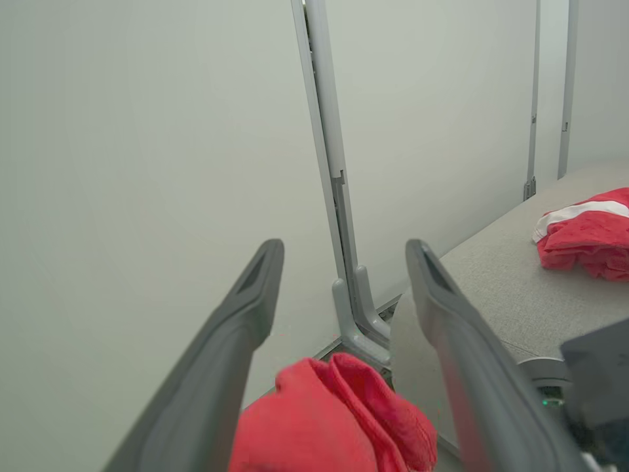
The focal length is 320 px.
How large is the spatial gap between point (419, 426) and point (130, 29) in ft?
1.95

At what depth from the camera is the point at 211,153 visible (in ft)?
1.86

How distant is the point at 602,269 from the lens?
39.6 centimetres

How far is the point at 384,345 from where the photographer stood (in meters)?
0.81

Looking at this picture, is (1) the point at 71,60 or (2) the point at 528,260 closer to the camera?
(1) the point at 71,60

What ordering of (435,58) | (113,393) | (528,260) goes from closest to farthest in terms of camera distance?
(528,260) < (113,393) < (435,58)

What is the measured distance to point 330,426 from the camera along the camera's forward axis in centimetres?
17.2

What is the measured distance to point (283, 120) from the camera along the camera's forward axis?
0.63 metres

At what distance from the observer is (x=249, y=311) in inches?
3.24

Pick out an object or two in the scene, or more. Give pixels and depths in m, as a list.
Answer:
- grey seat (589, 308): 0.364 m

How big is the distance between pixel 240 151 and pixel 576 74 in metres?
1.37

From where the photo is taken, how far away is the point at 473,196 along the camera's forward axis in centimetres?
110.9

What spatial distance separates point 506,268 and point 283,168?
1.472ft

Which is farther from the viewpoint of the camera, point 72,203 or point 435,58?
point 435,58

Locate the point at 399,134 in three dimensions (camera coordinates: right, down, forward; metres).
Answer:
(0.225, -0.270, 0.818)

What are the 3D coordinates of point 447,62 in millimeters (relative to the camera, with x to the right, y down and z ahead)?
(385, -504, 866)

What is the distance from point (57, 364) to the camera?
0.51m

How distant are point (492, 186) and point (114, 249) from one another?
3.986 ft
